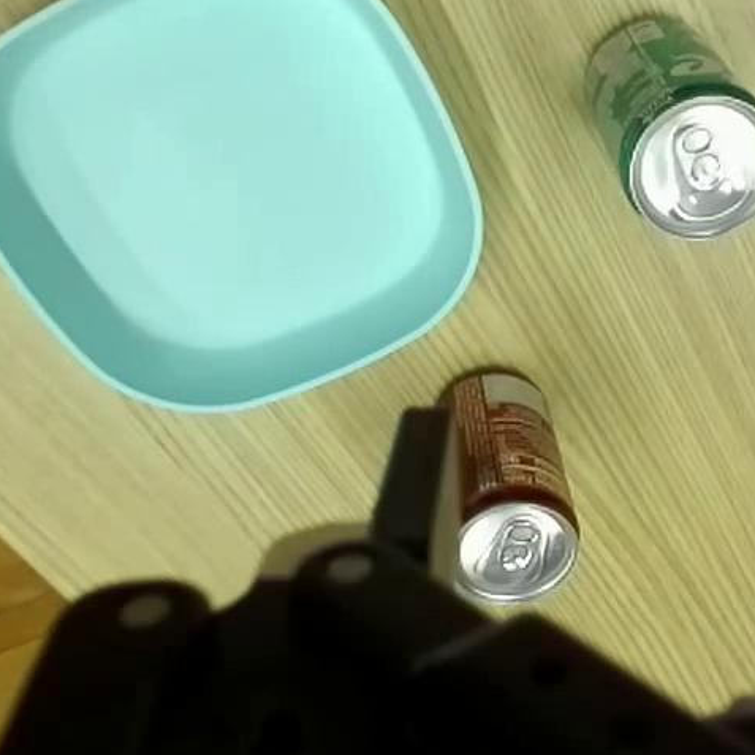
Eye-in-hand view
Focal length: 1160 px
If the photo is rotated 90 degrees clockwise, which ends up farther right: the brown can at (516, 516) or the green can at (692, 141)?
Answer:
the green can
Stitching this image onto the right end of a panorama, would the brown can at (516, 516) sit nearer the stitch line than the far edge?
Answer:
no
In pixel coordinates where y counts downward from the top row, which of the green can at (692, 141) or the brown can at (516, 516) has the larger y value?
Answer:
the brown can
If I drag the brown can at (516, 516) straight toward the green can at (692, 141), which way does it move in the image, left or right?
Answer:
right
If the green can at (692, 141) is the target, which direction of camera turn would worsen the aim, left or right?
Answer:
left
